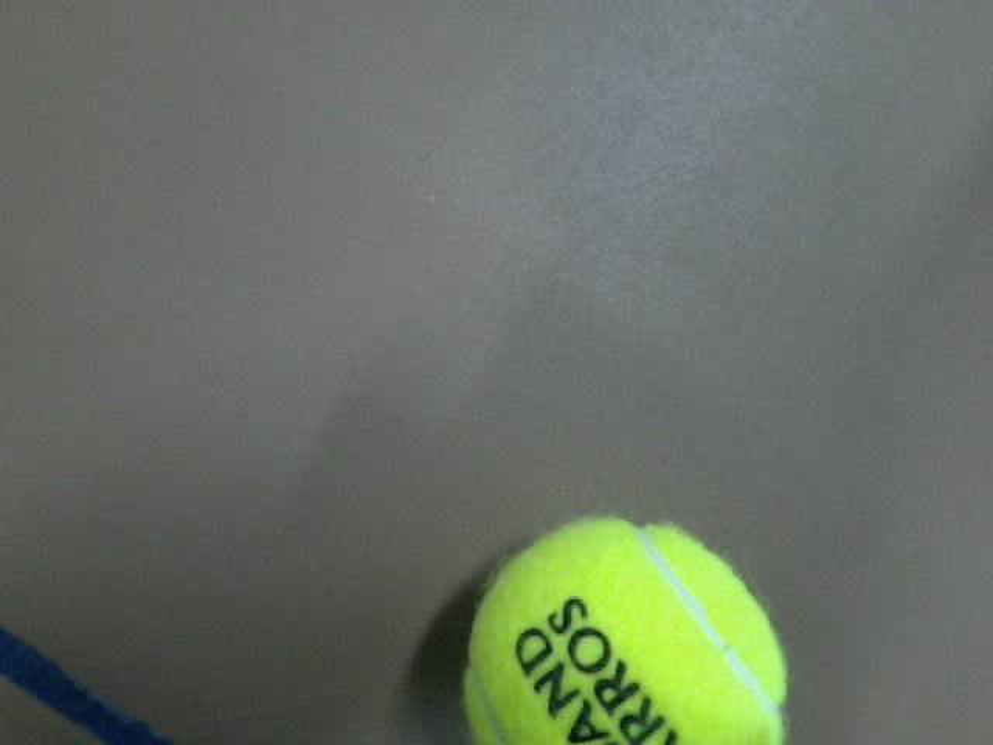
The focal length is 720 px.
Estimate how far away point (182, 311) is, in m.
0.188
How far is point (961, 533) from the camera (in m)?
0.204
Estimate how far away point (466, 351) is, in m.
0.194
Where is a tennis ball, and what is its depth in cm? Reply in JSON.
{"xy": [618, 635], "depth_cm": 13.5}
